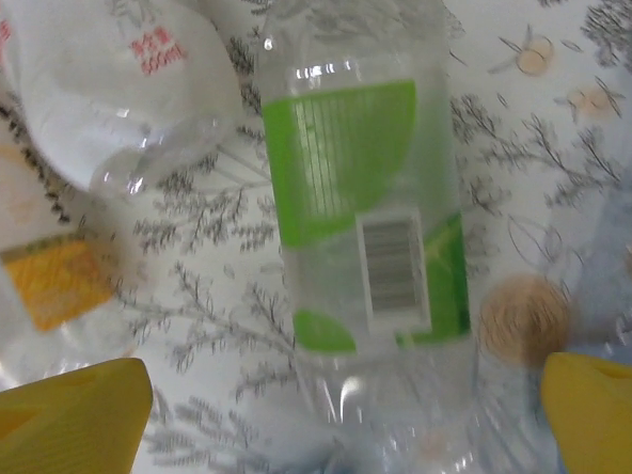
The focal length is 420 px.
how much do we shift the wrist sideways to center the fingers on the barcode @ column 390, row 266
Report lengths in meters. Use a full sentence.
Answer:
I need to move sideways to line up with the barcode @ column 390, row 266, and the move is 0.012 meters right.
If the hand keeps moving straight where it points, how far until the fingertips are level with the barcode @ column 390, row 266 in meters? Use a full sentence.
Answer:
The gripper's remaining advance to be level with the barcode @ column 390, row 266 is 0.026 meters.
Along the viewing direction, how far away is the green label @ column 360, row 230 in meters? Use a full sentence.
Answer:
The green label @ column 360, row 230 sits 0.111 meters from the camera.
left/right + up/down from the tool axis to the green label @ column 360, row 230
Report lengths in meters. Use a full sentence.
Answer:
Centering the claw on the green label @ column 360, row 230 means moving it 0.004 meters right and 0.022 meters up.
vertical distance from gripper axis to the barcode @ column 390, row 266 (gripper frame) in meters? Use a full sentence.
Answer:
In the gripper frame, the vertical correction needed to align with the barcode @ column 390, row 266 is 0.012 meters up.
